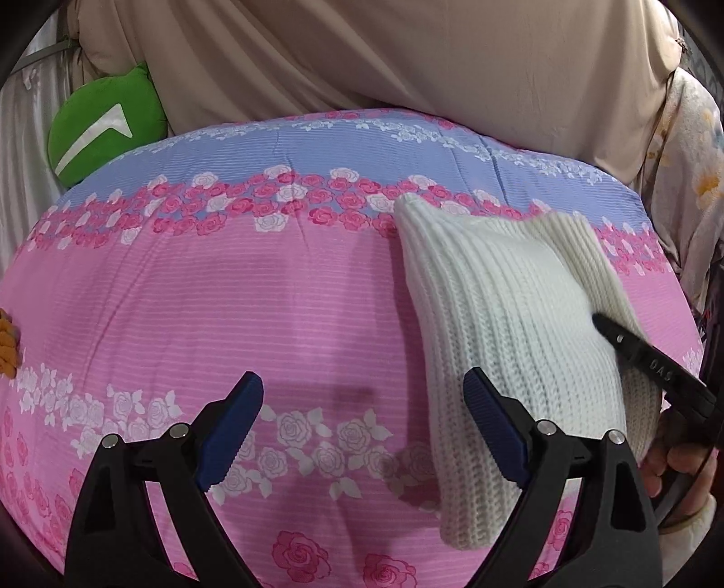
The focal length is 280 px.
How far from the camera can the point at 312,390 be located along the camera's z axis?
0.588 feet

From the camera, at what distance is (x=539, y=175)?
39.5cm

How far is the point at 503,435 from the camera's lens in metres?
0.07

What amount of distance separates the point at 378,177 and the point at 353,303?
0.660 feet

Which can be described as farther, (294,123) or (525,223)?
(294,123)

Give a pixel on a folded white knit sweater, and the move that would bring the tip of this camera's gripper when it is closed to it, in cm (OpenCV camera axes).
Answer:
(512, 326), offset (8.8, -1.6, 1.4)

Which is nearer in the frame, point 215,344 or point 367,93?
point 215,344

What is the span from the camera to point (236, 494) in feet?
0.43

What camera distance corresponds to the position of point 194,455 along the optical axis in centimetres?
6.1

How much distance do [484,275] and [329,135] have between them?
1.128 feet

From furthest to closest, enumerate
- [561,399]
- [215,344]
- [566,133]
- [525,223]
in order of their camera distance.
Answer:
1. [566,133]
2. [525,223]
3. [215,344]
4. [561,399]

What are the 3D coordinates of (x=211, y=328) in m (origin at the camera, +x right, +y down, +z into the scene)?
(-0.118, 0.026, 0.198)

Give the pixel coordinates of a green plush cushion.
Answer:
(104, 127)

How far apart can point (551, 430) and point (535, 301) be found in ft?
0.40

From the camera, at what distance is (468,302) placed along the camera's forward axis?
154 millimetres

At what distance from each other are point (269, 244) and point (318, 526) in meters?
0.24

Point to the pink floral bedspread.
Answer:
[254, 308]

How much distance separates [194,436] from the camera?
65 mm

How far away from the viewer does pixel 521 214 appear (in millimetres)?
327

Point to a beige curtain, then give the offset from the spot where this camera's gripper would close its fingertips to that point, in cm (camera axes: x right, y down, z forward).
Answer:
(407,59), offset (8.4, -45.2, 22.7)

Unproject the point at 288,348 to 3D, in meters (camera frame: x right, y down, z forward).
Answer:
(-0.053, 0.039, 0.196)
